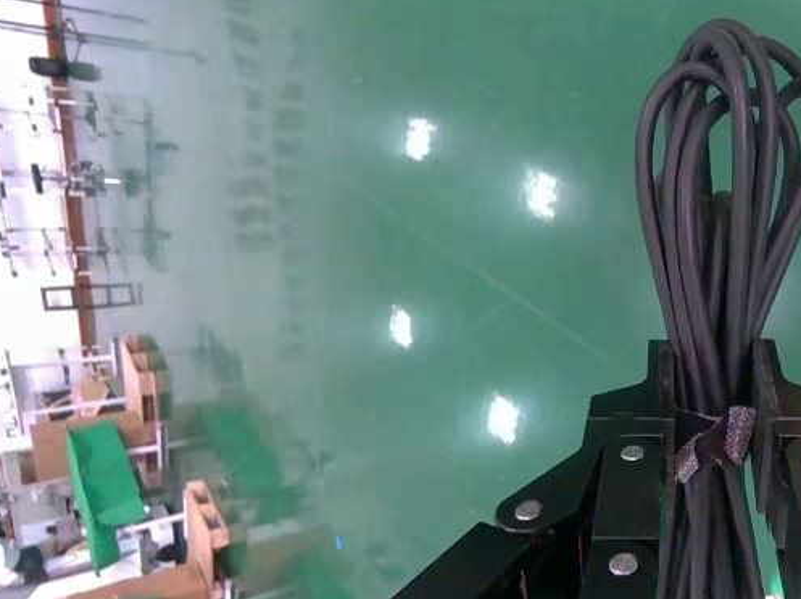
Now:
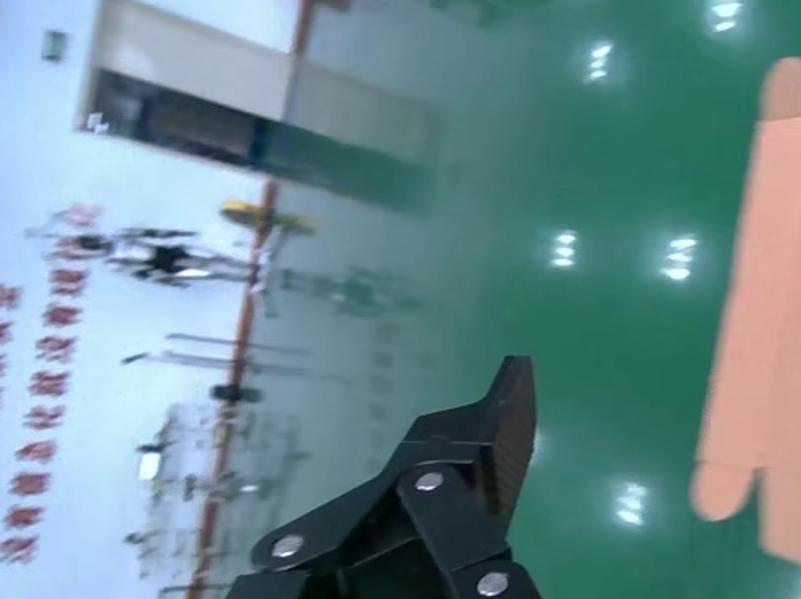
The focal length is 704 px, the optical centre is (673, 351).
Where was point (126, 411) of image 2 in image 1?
out of view
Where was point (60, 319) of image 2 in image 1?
out of view
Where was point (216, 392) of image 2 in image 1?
[36, 66]
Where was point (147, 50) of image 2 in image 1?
out of view
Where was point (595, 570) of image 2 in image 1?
[523, 63]
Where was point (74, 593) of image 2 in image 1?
out of view
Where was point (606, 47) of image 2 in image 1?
out of view
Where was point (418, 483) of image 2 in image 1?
on the gripper
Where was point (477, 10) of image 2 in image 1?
out of view
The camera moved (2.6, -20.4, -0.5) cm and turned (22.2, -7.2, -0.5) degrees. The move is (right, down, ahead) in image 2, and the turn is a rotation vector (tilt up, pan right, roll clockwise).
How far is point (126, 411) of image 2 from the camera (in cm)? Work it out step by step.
In image 1: out of view, so can't triangulate
Estimated depth ≈ 358.3 cm
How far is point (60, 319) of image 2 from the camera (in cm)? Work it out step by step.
In image 1: out of view, so can't triangulate
Estimated depth ≈ 341.0 cm
